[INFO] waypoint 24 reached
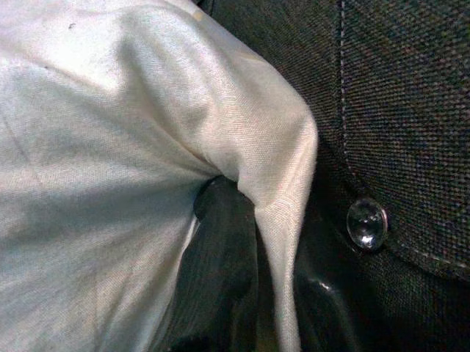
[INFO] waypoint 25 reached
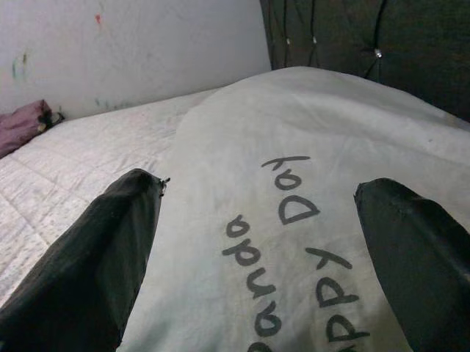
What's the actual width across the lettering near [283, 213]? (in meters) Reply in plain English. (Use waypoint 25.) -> My estimate is 0.021 m.
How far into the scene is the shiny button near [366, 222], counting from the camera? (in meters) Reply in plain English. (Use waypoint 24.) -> It's roughly 0.076 m from the lens.
